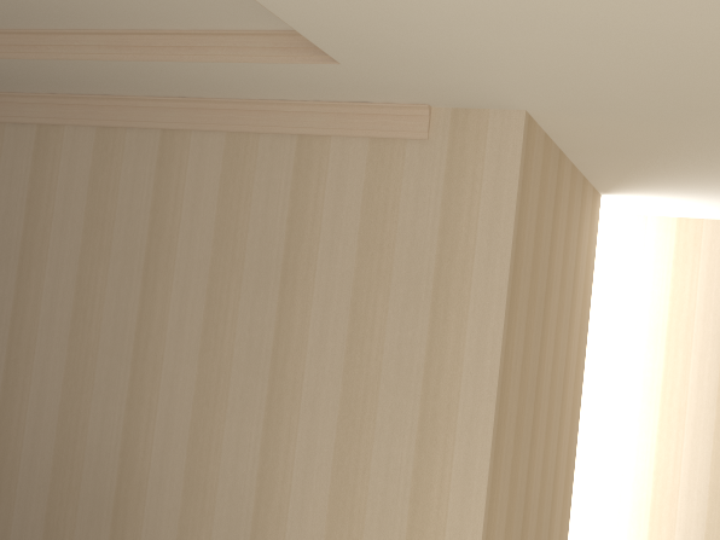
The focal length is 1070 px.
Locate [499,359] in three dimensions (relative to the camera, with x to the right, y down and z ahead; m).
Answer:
(0.50, 0.32, 3.86)

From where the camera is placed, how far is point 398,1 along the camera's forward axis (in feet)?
9.35

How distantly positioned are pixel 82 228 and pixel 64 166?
295mm

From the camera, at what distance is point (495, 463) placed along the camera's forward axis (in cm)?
393

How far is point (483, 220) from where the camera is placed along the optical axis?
3.93m

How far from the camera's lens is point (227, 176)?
4334 mm

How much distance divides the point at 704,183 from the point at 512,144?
4.86 ft

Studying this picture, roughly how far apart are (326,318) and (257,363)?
336 mm

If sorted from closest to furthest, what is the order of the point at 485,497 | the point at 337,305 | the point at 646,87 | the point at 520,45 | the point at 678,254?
the point at 520,45 < the point at 646,87 < the point at 485,497 < the point at 337,305 < the point at 678,254

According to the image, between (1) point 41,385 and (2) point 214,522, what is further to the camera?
(1) point 41,385

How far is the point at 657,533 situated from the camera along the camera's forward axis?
6.00m

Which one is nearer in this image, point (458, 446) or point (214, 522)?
point (458, 446)

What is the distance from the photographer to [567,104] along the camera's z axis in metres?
3.76

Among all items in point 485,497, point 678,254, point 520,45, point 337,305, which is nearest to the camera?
point 520,45

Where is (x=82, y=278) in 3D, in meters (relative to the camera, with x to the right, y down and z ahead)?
(-1.16, 0.04, 4.54)

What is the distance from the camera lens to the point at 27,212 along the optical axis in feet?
15.3

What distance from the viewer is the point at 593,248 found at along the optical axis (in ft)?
18.3

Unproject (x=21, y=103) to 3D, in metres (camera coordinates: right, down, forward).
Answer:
(-1.48, -0.73, 4.72)

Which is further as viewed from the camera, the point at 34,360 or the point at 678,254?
the point at 678,254

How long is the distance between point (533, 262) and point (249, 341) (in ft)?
3.82

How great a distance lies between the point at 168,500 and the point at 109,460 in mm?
318

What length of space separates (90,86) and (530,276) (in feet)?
6.38

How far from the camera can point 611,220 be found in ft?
20.6
